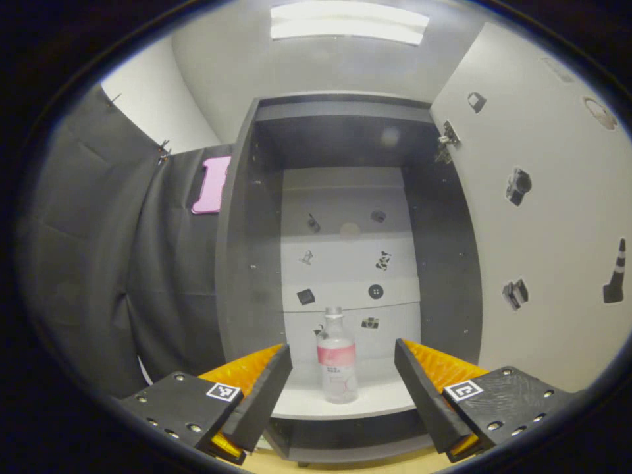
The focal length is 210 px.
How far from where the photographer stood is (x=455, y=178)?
12.59 inches

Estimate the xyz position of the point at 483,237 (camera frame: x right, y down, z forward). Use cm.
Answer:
(24.1, 0.0, 23.4)

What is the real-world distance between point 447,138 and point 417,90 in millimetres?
2008

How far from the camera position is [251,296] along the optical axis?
12.88 inches

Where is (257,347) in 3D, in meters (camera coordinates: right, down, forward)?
(-0.104, 0.211, 0.301)

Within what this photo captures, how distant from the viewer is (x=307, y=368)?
44.3 cm

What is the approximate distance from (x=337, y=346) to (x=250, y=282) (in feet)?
0.596

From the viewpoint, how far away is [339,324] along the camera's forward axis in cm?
31.0

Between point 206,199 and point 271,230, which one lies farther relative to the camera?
point 206,199

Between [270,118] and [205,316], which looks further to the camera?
[205,316]

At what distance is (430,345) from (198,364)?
0.844 m

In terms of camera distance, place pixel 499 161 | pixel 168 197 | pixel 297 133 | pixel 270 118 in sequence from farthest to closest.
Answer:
pixel 168 197 > pixel 297 133 > pixel 270 118 > pixel 499 161

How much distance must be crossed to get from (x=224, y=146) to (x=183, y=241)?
0.599 metres

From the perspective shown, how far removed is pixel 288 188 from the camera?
2.112 feet

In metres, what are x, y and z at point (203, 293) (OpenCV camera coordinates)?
(-0.432, 0.240, 0.692)

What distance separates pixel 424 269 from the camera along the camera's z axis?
48.5 centimetres

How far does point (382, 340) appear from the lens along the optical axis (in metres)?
0.487

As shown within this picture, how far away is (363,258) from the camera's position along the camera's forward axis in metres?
0.559

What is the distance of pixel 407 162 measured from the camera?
55.4cm

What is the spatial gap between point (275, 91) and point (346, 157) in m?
1.833

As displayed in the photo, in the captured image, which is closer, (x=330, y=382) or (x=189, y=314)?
(x=330, y=382)

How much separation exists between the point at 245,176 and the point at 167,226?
72.8cm

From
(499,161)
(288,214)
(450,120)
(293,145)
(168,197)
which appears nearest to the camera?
(499,161)
